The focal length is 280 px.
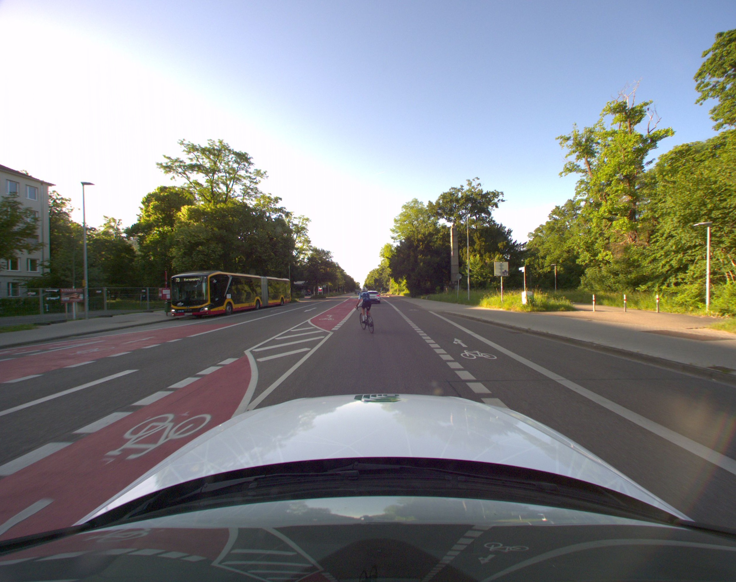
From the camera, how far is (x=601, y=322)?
11049 mm

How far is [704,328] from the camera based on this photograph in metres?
9.13

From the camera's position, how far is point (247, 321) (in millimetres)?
14895

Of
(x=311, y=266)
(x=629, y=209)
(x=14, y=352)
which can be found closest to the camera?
(x=14, y=352)

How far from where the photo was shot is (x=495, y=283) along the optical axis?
39.5 meters

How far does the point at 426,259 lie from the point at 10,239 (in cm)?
4106

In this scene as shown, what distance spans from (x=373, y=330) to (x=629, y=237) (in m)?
31.6

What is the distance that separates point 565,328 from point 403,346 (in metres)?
6.44

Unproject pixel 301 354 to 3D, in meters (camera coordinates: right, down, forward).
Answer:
(-1.74, 1.56, 6.67)

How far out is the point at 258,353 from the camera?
6695 mm

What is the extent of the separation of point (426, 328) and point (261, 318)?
10376mm

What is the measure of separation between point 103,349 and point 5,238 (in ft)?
30.8

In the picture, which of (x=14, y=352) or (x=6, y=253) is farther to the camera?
(x=6, y=253)

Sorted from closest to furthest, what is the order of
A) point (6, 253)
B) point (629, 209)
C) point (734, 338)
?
point (734, 338) < point (6, 253) < point (629, 209)

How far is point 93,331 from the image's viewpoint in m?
13.0

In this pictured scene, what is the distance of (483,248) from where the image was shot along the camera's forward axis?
42255mm

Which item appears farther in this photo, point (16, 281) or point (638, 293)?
point (16, 281)

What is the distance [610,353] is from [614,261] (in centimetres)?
2881

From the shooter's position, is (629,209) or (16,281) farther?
(16,281)

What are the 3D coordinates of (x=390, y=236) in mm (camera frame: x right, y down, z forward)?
(3810, -11442, 60257)

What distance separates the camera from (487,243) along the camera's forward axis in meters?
42.3

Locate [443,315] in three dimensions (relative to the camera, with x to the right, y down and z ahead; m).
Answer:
(4.50, 1.61, 17.52)

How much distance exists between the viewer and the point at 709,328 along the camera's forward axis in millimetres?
9032
